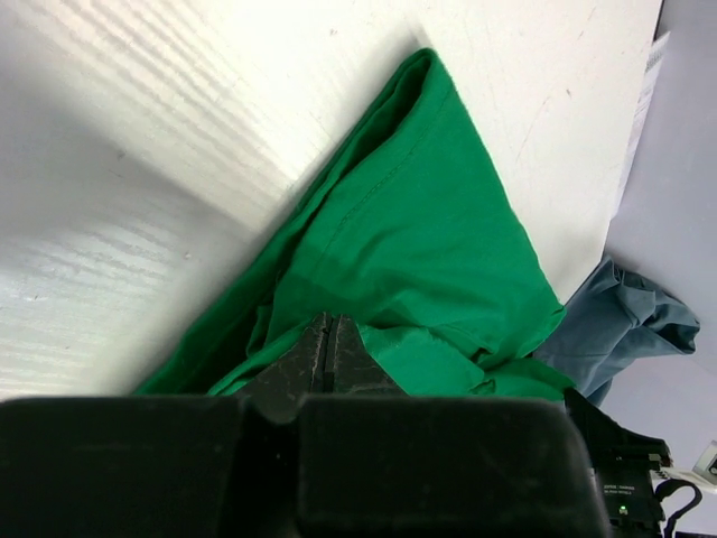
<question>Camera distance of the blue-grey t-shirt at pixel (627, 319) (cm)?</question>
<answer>around 71.1 cm</answer>
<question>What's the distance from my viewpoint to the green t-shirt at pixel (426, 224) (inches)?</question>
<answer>around 8.6 in</answer>
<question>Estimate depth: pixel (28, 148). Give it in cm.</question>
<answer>around 9.6 cm</answer>
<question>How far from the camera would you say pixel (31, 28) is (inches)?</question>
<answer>around 3.3 in</answer>
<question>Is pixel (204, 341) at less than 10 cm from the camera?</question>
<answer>no</answer>
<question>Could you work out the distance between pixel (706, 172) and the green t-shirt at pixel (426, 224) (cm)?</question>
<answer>around 37.9 cm</answer>
